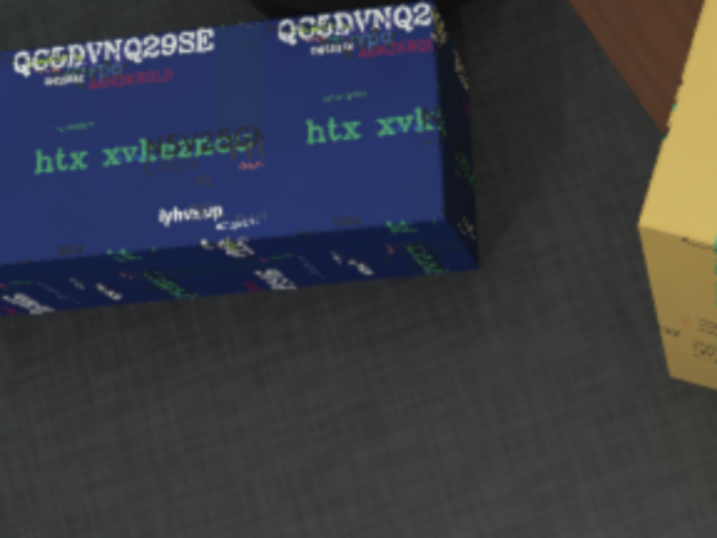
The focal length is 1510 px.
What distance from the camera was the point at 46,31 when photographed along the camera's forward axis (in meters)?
0.572

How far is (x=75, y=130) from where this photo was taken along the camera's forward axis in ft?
1.589

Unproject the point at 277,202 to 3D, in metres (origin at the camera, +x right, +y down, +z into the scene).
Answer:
(-0.024, -0.020, 0.463)

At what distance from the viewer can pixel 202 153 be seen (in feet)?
1.550

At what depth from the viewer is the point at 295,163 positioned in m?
0.465

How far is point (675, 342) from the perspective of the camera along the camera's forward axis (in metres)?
0.424

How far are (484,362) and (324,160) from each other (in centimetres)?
9.3

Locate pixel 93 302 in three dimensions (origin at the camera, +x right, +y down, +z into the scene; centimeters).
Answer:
(-9.1, 1.1, 53.4)

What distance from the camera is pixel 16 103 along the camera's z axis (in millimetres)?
492

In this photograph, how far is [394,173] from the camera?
17.97 inches

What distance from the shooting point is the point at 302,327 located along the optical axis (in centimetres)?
52.2

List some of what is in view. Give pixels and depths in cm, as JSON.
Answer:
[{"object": "box", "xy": [158, 168], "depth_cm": 47.5}]
